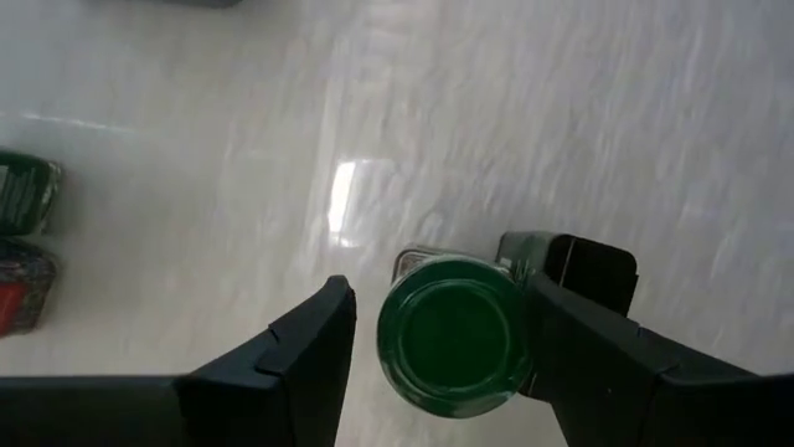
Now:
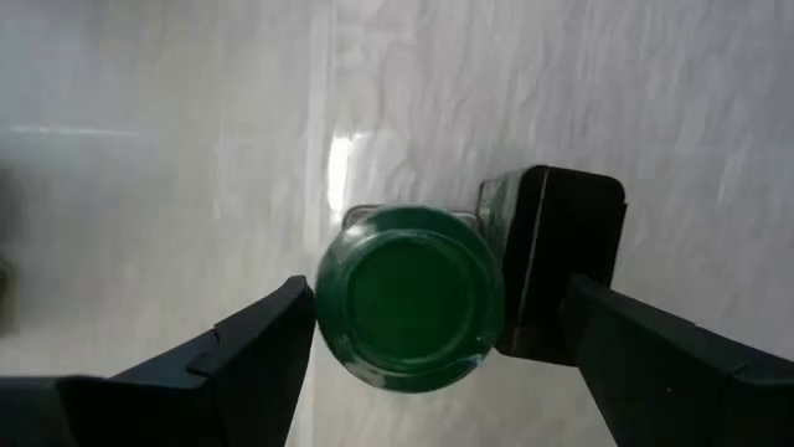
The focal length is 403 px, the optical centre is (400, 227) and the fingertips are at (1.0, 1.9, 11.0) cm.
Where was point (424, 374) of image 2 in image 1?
[464, 402]
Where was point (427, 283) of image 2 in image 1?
[473, 327]
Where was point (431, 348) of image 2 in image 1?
[471, 381]
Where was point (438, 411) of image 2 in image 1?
[443, 441]
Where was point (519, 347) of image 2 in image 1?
[534, 389]
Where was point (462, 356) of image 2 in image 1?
[495, 391]
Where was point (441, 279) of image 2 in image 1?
[485, 325]
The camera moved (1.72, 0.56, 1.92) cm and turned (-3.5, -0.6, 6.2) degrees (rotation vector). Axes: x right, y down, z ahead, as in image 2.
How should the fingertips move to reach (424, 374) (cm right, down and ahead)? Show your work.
Match in image 1: (464, 402)
Lens distortion: small
With the camera's turn undone = (464, 402) rotated by (3.5, 0.6, -6.2) degrees = (484, 366)
Disparity in x = 484 - 424 = 60 px
Pixels from centre = 484 - 400 = 84 px
Depth = (focal length × move right - pixels from centre × move ahead) / disparity = (403 × 1.72 - 84 × 1.92) / 60 = (693.16 - 161.28) / 60 = 531.88 / 60 = 8.9 cm
Right of the camera = (x - centre x) × depth / focal length = (424 - 400) × 8.9 / 403 = 0.5 cm
Down from the camera = (y - centre y) × depth / focal length = (374 - 227) × 8.9 / 403 = 3.2 cm
From the fingertips = (right, down, depth) - fingertips = (0.5, 3.2, 8.9) - (1.0, 1.9, 11.0) = (-0.5, 1.3, -2.1) cm
Between the fingers? yes
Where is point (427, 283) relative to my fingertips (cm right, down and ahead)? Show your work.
Match in image 1: (473, 327)
Lens distortion: small
With the camera's turn undone = (473, 327) rotated by (3.5, 0.6, -6.2) degrees = (485, 293)
Disparity in x = 485 - 427 = 58 px
Pixels from centre = 485 - 400 = 85 px
Depth = (focal length × move right - pixels from centre × move ahead) / disparity = (403 × 1.72 - 85 × 1.92) / 58 = (693.16 - 163.2) / 58 = 529.96 / 58 = 9.1 cm
Right of the camera = (x - centre x) × depth / focal length = (427 - 400) × 9.1 / 403 = 0.6 cm
Down from the camera = (y - centre y) × depth / focal length = (283 - 227) × 9.1 / 403 = 1.3 cm
From the fingertips = (right, down, depth) - fingertips = (0.6, 1.3, 9.1) - (1.0, 1.9, 11.0) = (-0.4, -0.6, -1.9) cm
Between the fingers? maybe
